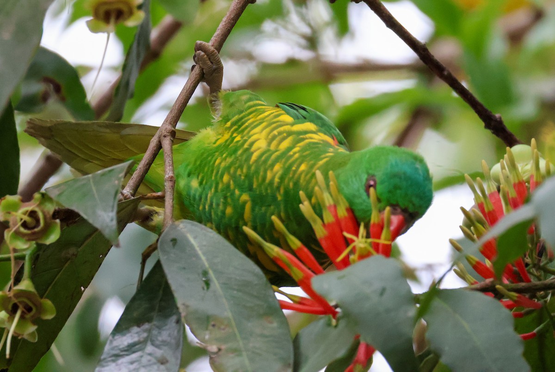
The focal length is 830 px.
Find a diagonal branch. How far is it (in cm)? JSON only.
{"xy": [99, 108], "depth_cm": 56.7}
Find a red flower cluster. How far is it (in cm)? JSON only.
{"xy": [493, 213], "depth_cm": 36.9}
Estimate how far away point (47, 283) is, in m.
0.371
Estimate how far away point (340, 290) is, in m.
0.316
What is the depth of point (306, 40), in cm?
72.5
